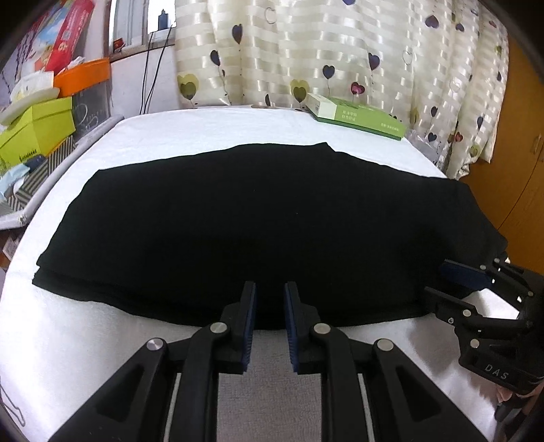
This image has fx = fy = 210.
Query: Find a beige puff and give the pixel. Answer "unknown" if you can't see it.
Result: unknown
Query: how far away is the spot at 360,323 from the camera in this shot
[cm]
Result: Roughly 11.9 centimeters.
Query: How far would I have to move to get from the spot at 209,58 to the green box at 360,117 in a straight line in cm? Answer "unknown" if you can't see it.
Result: Roughly 37.5 centimeters.
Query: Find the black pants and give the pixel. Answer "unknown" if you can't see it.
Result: 258,224
